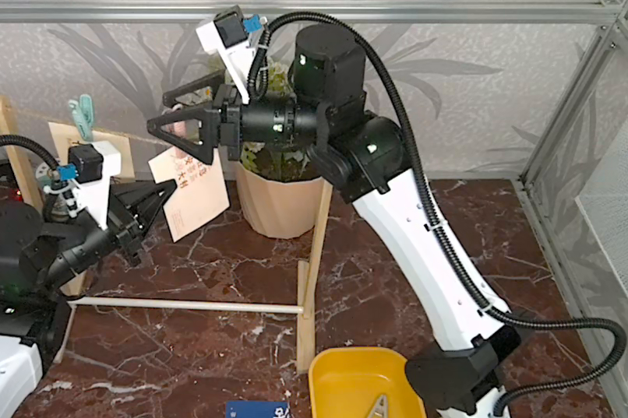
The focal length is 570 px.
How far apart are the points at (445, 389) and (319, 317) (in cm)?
42.5
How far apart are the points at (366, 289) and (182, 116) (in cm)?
59.3
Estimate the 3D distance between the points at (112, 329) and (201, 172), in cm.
41.9
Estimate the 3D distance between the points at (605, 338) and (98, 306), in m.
0.916
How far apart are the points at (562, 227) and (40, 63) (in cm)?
107.6
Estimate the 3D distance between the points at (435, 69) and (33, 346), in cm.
87.5
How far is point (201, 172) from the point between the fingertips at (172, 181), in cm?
4.2
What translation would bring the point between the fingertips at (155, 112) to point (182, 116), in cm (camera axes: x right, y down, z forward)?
3.5, 1.4, -5.2
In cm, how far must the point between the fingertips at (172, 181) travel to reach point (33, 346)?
24.8
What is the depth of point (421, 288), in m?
0.578
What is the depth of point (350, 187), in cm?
58.0
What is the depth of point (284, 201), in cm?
101.7
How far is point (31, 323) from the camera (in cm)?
57.7
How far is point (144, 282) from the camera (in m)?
1.065
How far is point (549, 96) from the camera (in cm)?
112.1
